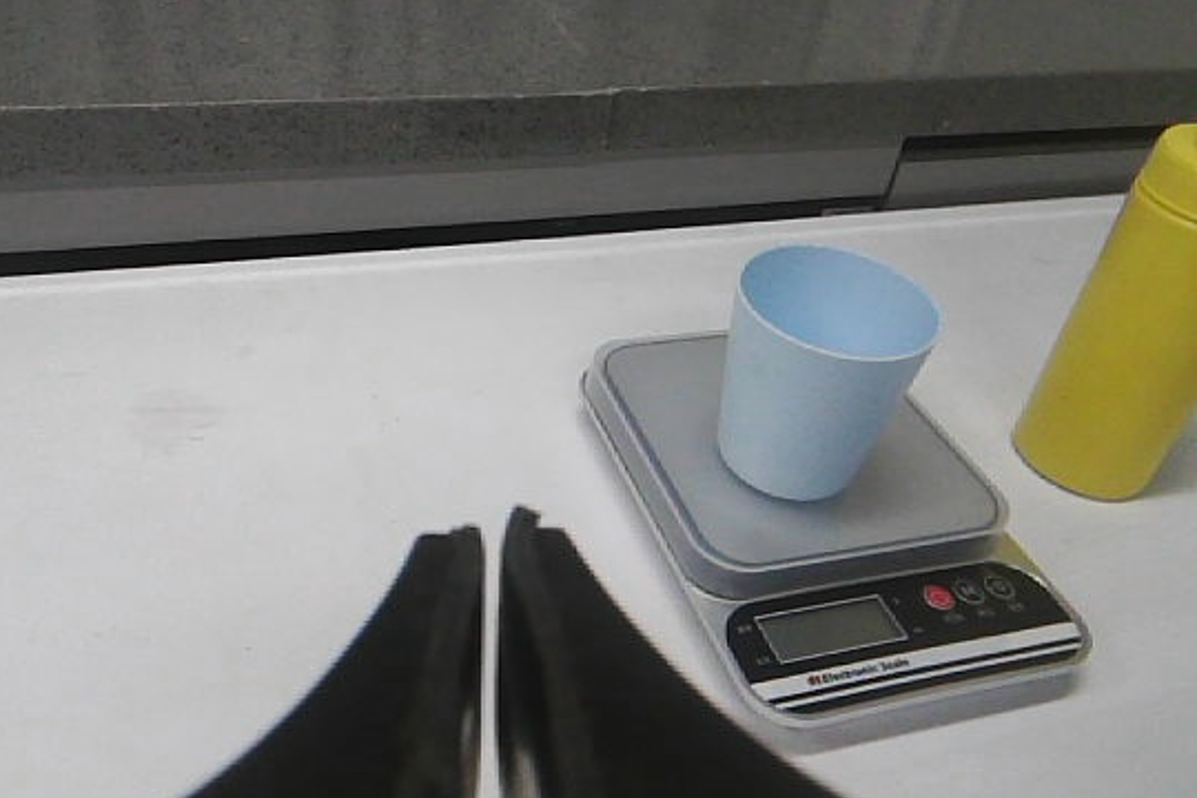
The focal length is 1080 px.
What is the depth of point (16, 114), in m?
0.53
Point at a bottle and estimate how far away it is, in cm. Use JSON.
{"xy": [1111, 404], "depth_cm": 48.2}
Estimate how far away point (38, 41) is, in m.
0.59
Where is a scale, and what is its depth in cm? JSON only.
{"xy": [878, 597], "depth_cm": 42.4}
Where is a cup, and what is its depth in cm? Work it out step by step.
Position in the image: (834, 331)
Endpoints: (749, 485), (864, 255)
Size in the image = √((864 - 749)² + (485 - 255)²) = 257 px
True size ≈ 10.3 cm
Depth = focal length × true size / size in the image = 1080 × 10.3 / 257 = 43.3 cm
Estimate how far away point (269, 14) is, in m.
0.66
